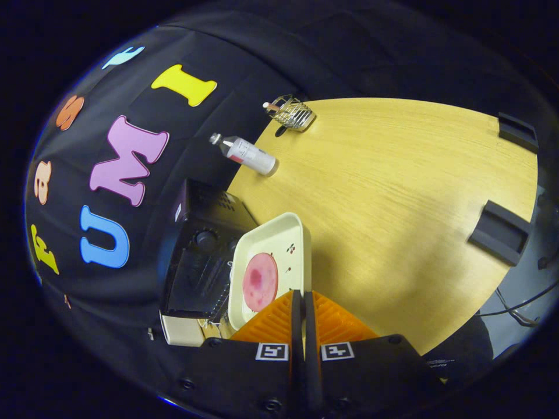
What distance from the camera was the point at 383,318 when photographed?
193mm

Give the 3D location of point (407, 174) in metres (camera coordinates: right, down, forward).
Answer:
(0.187, -0.062, 0.232)

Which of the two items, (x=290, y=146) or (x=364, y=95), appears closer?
(x=290, y=146)

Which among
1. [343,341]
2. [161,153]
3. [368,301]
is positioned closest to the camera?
[343,341]

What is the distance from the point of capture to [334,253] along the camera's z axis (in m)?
0.290

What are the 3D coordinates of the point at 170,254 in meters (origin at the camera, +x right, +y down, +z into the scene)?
(-0.206, 0.092, 0.305)

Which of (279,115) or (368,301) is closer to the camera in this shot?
(368,301)

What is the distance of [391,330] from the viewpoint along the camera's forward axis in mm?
176

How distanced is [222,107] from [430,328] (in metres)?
0.960

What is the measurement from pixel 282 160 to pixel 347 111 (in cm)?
21.9

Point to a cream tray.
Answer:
(272, 244)

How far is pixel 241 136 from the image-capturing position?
76.1 cm

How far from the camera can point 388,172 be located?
25.8cm

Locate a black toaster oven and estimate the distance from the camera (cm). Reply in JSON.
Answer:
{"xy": [197, 262], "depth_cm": 32.7}

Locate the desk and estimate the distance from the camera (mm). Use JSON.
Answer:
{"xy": [389, 191], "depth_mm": 250}

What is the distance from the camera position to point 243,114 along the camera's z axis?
722 mm

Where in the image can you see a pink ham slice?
(259, 281)

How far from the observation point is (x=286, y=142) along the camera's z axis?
0.502 metres

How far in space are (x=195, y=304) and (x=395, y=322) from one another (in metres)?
0.429

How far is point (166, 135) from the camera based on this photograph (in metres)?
0.612

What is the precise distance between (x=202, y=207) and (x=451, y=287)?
42.3 centimetres
